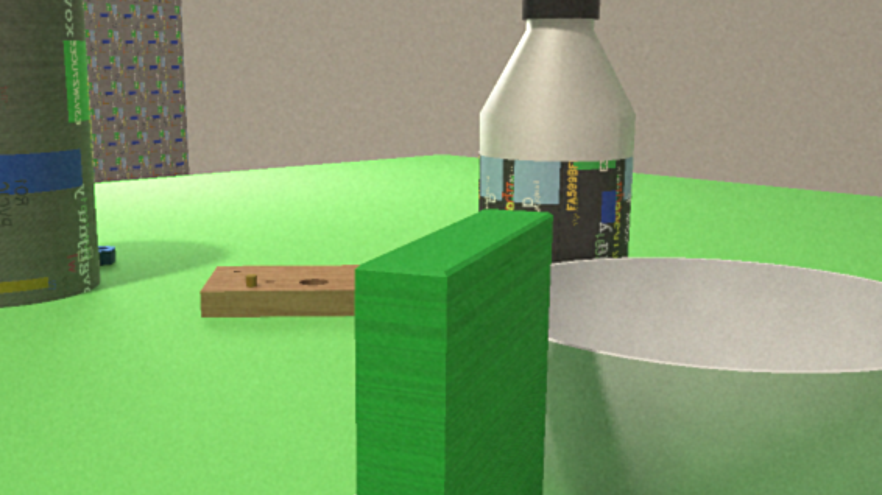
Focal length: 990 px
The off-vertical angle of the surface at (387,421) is 0°.
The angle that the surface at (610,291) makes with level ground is 80°.
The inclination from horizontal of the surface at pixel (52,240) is 90°.
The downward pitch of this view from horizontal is 10°.
